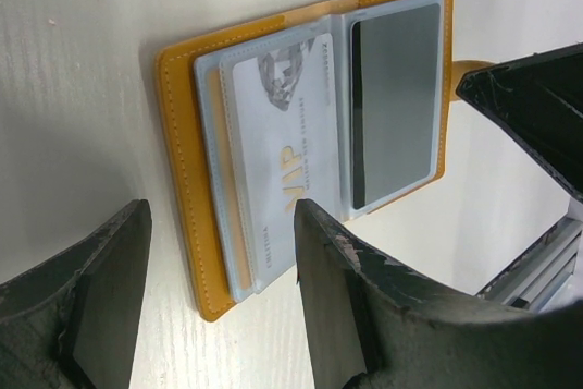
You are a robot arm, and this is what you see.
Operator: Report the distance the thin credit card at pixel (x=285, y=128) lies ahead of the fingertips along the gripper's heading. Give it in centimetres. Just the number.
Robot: 3.5
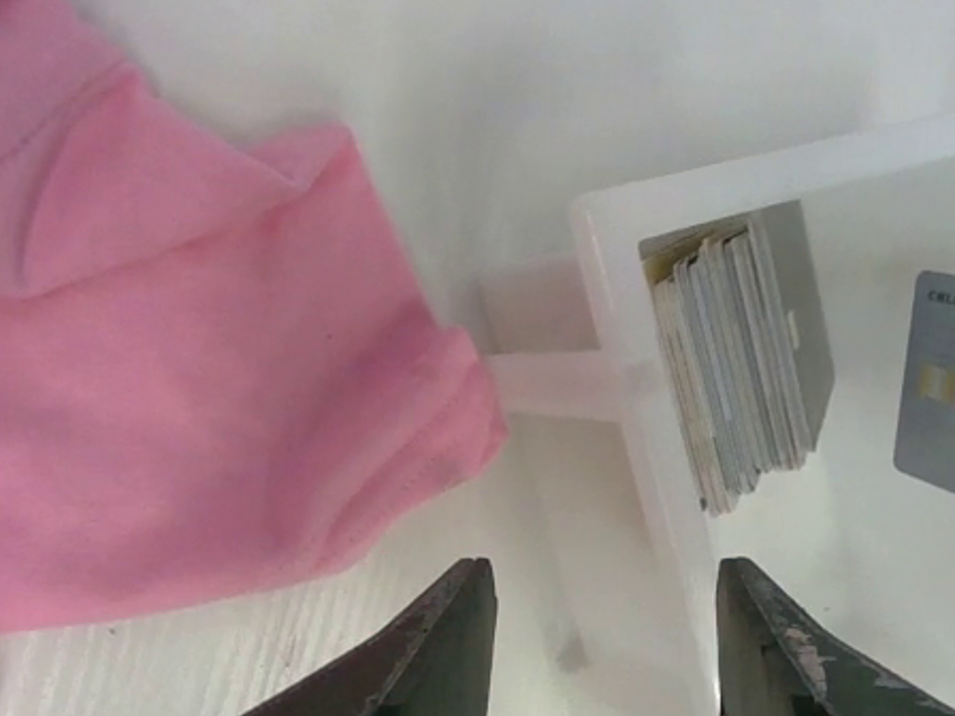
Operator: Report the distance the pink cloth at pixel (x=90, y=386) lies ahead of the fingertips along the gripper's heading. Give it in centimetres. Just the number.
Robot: 5.3
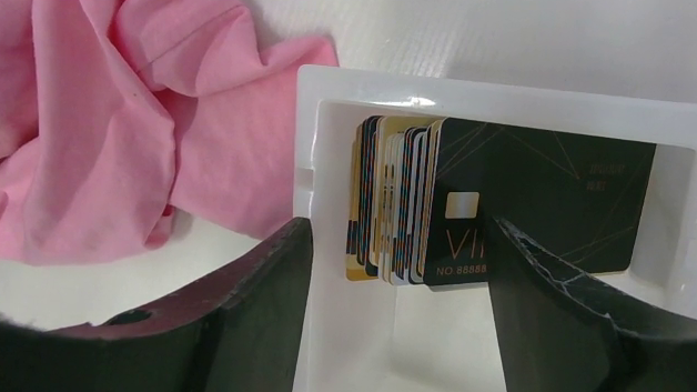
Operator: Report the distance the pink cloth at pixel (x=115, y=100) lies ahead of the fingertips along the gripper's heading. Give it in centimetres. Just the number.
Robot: 10.8
